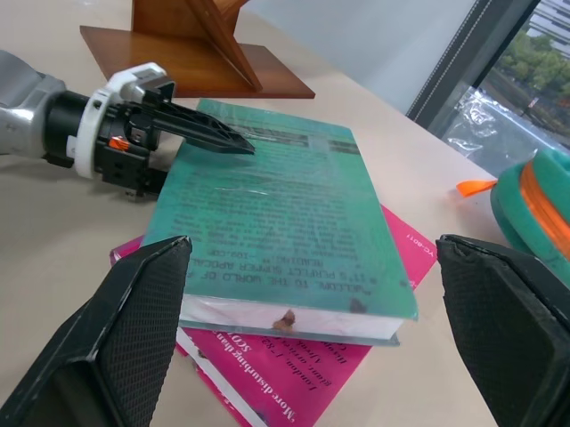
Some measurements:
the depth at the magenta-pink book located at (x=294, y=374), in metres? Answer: 0.19
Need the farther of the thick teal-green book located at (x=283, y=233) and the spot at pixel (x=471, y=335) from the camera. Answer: thick teal-green book located at (x=283, y=233)
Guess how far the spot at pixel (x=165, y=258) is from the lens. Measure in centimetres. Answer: 8
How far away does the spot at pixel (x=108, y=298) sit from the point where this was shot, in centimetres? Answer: 6
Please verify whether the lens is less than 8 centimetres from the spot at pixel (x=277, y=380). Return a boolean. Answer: False
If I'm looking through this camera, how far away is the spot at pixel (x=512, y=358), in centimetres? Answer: 7
